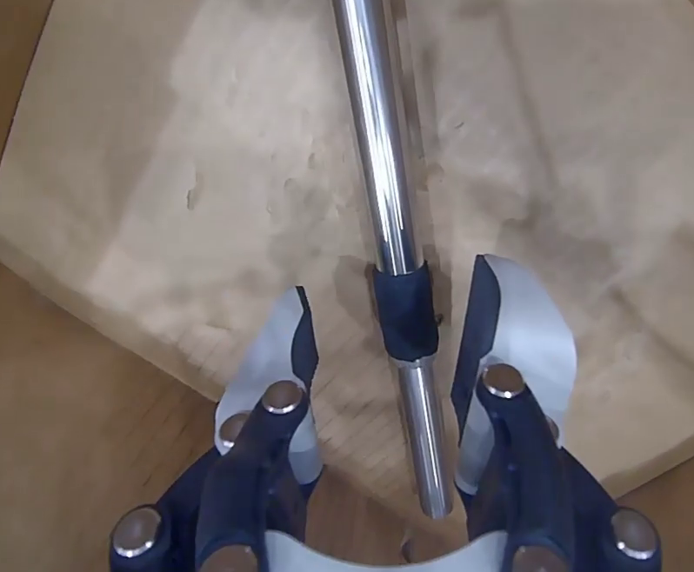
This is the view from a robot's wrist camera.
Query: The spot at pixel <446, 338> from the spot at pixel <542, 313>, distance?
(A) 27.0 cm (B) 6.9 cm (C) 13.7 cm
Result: (B)
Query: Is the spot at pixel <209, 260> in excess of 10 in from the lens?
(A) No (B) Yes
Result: (A)
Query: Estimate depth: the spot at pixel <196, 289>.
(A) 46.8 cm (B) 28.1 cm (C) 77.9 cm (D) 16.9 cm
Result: (D)
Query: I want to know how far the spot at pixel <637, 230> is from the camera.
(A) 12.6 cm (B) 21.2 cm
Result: (A)
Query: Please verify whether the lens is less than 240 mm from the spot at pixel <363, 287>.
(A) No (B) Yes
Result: (B)
